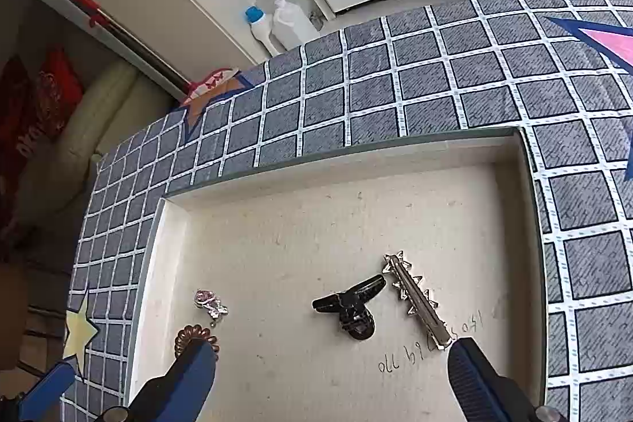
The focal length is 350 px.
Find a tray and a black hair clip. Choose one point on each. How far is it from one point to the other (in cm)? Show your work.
Tray: at (312, 417), depth ≈ 20.0 cm
Black hair clip: at (356, 321), depth ≈ 19.2 cm
Offset across the image ≈ 6.8 cm
Depth offset = 20.0 - 19.2 = 0.8 cm
Distance = sqrt(offset across the image^2 + depth offset^2) = sqrt(6.8^2 + 0.8^2) = 6.8 cm
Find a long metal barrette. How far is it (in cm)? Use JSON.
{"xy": [424, 305], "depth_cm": 18.3}
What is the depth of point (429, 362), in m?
0.180
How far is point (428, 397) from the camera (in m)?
0.174
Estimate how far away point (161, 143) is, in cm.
39.7
